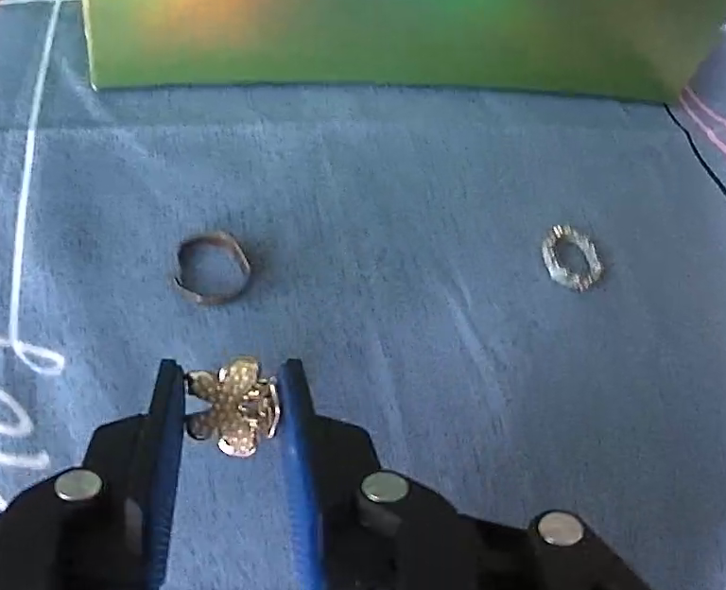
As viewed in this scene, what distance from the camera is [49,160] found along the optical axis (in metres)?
0.156

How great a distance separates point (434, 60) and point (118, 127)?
0.115 meters

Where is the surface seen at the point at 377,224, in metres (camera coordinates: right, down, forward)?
(0.005, -0.021, 0.175)

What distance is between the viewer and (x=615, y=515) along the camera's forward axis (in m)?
0.148

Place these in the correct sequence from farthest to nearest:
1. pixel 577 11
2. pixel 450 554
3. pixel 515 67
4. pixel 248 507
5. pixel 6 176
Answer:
pixel 515 67
pixel 577 11
pixel 6 176
pixel 248 507
pixel 450 554

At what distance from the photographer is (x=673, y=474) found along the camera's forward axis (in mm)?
159

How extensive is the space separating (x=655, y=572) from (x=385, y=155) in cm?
15.9

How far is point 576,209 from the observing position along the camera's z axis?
0.665ft

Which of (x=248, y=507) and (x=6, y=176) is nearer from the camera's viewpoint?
(x=248, y=507)

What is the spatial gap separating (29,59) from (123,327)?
0.118 m

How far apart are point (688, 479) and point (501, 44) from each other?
0.540ft

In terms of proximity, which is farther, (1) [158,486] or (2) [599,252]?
(2) [599,252]

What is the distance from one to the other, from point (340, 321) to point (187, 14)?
0.337ft

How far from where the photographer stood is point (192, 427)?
12.4cm

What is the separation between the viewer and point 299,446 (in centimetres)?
9.6

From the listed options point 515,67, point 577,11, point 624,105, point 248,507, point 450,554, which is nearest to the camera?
point 450,554

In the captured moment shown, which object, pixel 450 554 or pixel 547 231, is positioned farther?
pixel 547 231

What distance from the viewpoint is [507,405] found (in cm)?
15.7

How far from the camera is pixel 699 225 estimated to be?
0.220 metres

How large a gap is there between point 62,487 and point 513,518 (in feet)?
0.364

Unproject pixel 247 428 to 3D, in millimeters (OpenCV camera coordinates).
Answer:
(-25, 30, 127)

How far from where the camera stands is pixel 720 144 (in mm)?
253

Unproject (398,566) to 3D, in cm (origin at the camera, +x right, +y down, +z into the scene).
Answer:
(0.6, 3.5, 6.9)
